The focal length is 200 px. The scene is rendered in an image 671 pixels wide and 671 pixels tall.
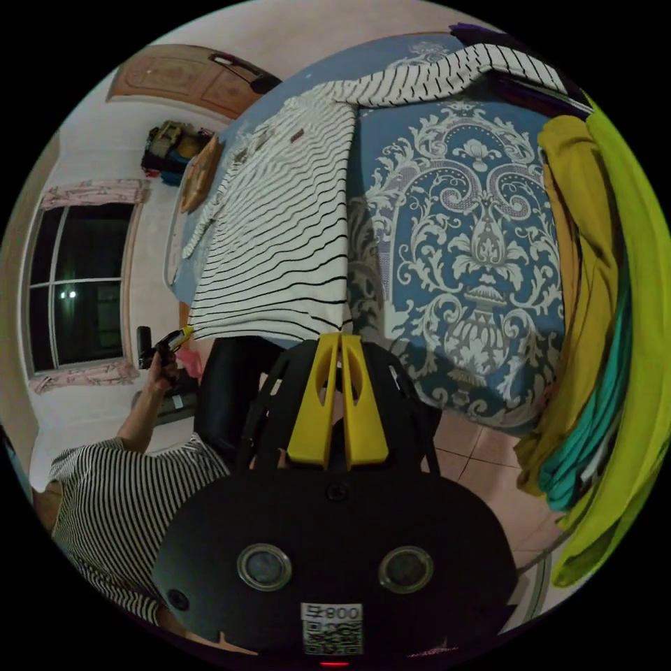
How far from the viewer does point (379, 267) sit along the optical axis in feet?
0.931

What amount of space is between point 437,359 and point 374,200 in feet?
0.896

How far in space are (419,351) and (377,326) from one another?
0.073 metres

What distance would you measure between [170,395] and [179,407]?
0.287 metres

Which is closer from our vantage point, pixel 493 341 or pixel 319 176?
pixel 493 341

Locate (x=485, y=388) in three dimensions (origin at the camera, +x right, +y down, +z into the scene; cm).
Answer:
(19.2, 6.3, 20.7)

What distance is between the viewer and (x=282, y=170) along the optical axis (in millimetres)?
399

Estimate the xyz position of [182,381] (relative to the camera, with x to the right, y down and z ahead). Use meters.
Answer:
(-2.984, 0.801, 3.022)

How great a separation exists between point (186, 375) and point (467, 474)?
4.302m

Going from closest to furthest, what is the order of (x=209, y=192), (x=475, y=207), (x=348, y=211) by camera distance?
(x=475, y=207) → (x=348, y=211) → (x=209, y=192)

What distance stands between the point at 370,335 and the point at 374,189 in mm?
253

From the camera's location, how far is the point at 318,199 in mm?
324

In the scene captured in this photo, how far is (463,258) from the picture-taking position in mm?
212

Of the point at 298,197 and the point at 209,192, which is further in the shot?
the point at 209,192

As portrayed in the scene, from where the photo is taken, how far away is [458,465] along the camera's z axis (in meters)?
0.752

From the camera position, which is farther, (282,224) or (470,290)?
(282,224)

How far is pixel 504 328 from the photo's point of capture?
0.189 meters

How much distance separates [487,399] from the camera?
8.07 inches

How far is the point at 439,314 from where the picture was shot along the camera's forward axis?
23.9 centimetres

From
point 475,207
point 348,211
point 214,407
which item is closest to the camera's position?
point 475,207

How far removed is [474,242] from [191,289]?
3.952ft

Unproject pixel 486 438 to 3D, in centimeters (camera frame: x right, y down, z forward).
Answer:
(69.5, 45.6, 68.2)

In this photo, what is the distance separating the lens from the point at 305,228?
0.337 metres
